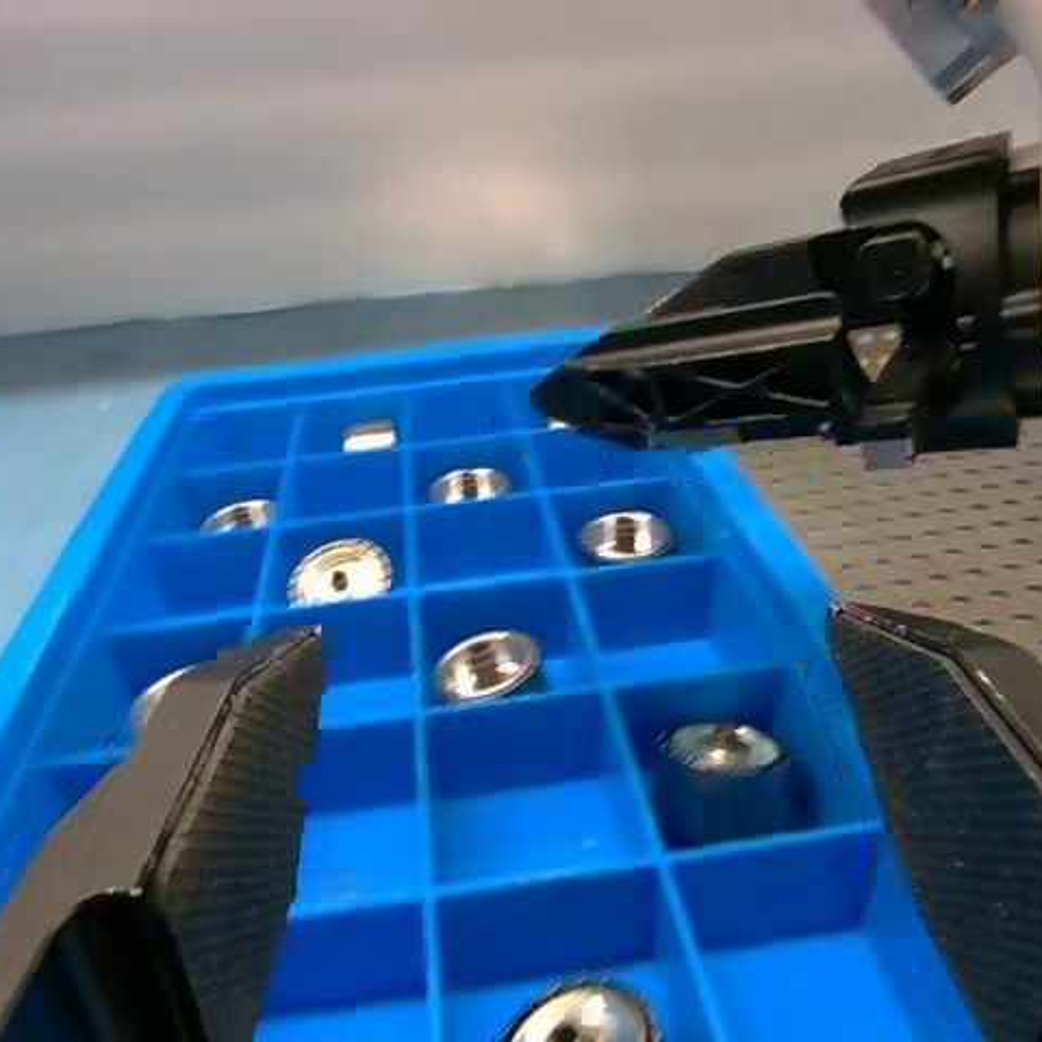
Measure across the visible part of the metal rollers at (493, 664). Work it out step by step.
Real size ≈ 3.7 cm
Edges: (435, 674), (539, 657)
Apparent size = sqrt((539 - 435)^2 + (674 - 657)^2) = 105 px
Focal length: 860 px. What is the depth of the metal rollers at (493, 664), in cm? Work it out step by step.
Distance from the camera = focal length * real size / apparent size = 860 * 3.7 / 105 = 30.3 cm
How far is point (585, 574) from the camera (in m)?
0.30
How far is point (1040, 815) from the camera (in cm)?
6.6
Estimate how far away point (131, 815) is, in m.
0.07
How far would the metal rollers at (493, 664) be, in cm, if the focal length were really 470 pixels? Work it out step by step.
Distance from the camera = focal length * real size / apparent size = 470 * 3.7 / 105 = 16.6 cm
